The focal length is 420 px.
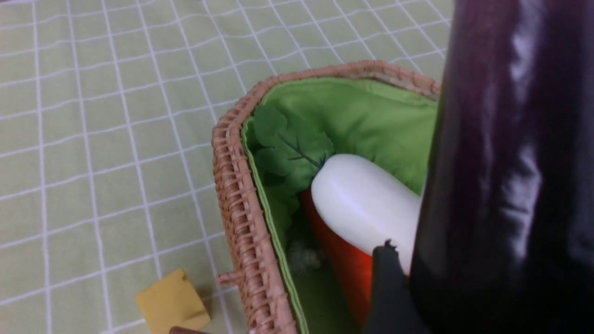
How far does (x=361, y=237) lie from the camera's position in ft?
0.870

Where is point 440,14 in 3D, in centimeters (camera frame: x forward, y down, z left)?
(56.2, -21.3, -17.8)

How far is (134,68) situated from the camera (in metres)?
0.475

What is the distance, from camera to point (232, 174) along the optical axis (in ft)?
0.785

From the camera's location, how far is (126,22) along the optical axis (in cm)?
52.3

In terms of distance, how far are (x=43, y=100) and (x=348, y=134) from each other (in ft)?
1.104

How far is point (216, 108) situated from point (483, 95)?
0.390 meters

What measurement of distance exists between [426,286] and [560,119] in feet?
0.138

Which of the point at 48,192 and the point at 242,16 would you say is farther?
the point at 242,16

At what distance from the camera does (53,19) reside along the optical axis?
0.518 m

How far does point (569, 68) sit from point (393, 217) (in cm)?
19.8

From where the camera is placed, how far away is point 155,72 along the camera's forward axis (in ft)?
1.553

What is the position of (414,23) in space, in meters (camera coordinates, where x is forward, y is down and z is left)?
(0.546, -0.195, -0.140)

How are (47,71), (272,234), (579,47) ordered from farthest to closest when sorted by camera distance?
(47,71) → (272,234) → (579,47)

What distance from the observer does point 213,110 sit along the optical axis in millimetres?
443

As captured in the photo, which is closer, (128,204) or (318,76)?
(318,76)

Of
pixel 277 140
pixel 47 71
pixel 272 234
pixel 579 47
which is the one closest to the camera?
pixel 579 47

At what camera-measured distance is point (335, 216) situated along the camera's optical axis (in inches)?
10.78

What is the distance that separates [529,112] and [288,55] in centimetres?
44.4

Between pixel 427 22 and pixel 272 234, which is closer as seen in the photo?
pixel 272 234

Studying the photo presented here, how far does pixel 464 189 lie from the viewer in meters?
0.084

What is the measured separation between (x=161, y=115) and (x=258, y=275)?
284 millimetres

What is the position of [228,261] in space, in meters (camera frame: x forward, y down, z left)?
(0.341, 0.070, 0.063)
